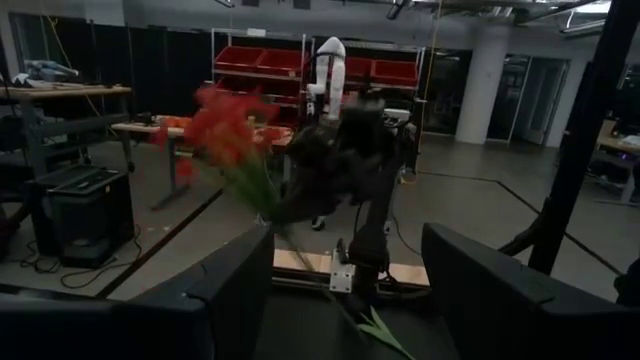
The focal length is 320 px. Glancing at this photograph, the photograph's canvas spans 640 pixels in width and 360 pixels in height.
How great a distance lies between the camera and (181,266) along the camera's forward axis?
2.35 metres

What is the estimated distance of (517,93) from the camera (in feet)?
18.77

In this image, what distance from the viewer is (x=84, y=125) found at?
337.9 cm

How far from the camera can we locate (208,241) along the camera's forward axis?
2.73 meters

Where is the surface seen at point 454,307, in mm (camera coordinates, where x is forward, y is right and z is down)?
(86, 35, 33)

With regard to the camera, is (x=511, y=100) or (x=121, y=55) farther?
(x=511, y=100)

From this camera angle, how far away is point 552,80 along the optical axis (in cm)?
559.4

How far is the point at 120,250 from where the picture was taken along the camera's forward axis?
245.6cm

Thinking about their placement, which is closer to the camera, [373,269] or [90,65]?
[373,269]

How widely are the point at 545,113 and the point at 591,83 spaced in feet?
20.87

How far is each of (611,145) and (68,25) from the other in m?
8.02

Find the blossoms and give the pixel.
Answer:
[225,130]

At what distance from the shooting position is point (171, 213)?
10.377 feet

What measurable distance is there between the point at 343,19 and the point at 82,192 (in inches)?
175.17

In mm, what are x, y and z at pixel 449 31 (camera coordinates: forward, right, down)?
(5385, 2136, -2550)

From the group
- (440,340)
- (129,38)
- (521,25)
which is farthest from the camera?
(521,25)

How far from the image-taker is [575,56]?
5375mm

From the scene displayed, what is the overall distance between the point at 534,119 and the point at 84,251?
6.78 metres
